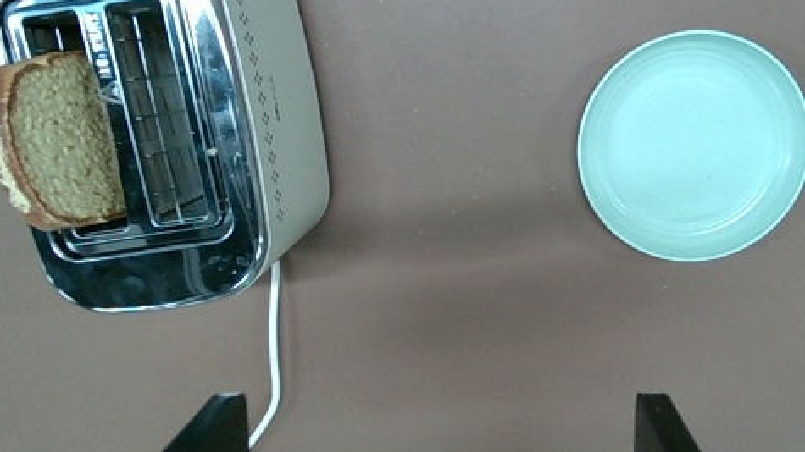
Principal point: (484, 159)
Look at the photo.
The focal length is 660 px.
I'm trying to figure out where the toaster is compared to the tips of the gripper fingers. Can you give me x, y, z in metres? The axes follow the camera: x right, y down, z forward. [-0.170, -0.147, 0.227]
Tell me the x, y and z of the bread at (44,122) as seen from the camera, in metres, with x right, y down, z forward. [-0.256, -0.022, 0.378]
